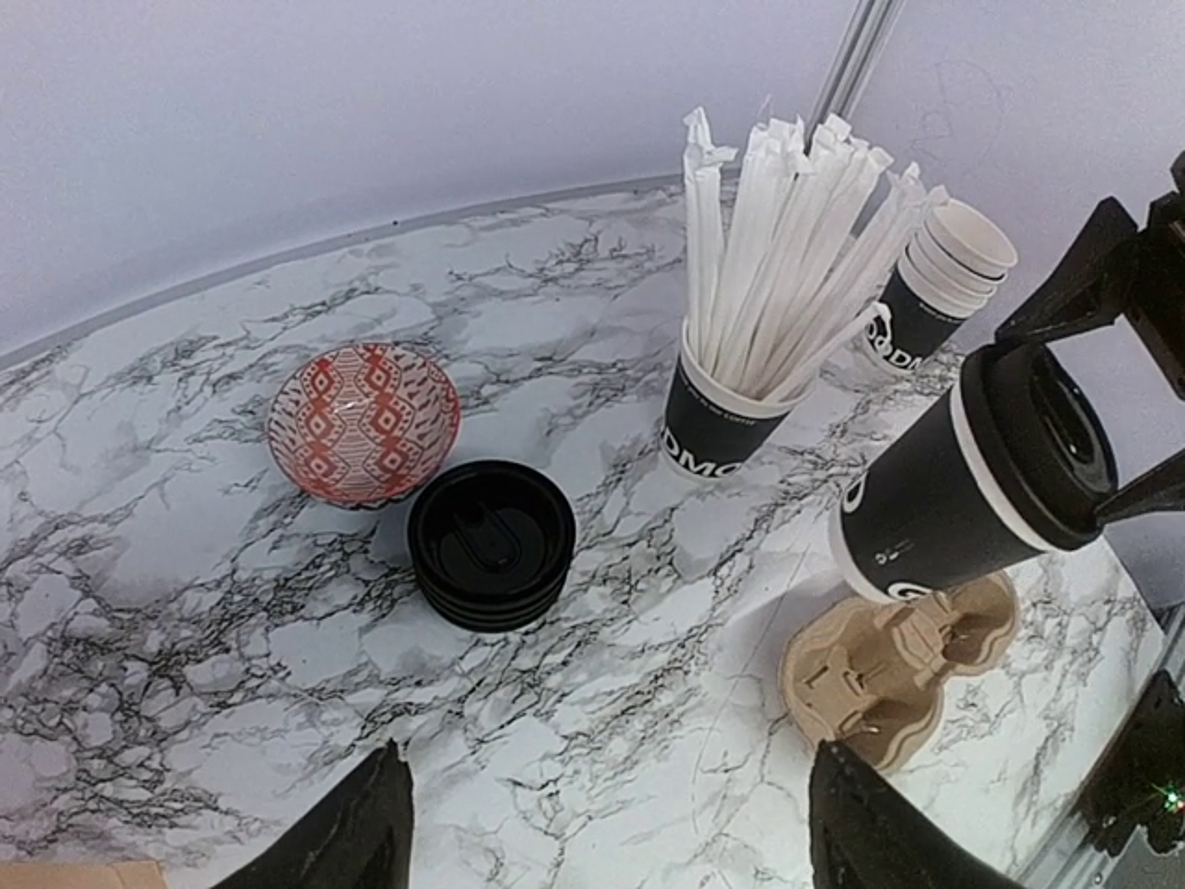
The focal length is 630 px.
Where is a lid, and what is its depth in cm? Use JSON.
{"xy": [491, 526], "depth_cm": 34.6}
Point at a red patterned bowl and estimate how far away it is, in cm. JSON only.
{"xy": [363, 421], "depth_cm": 40.0}
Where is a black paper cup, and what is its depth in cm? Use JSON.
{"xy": [928, 523], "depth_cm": 22.0}
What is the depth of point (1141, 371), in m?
0.466
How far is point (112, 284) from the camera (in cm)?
42.8
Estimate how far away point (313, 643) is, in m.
0.327
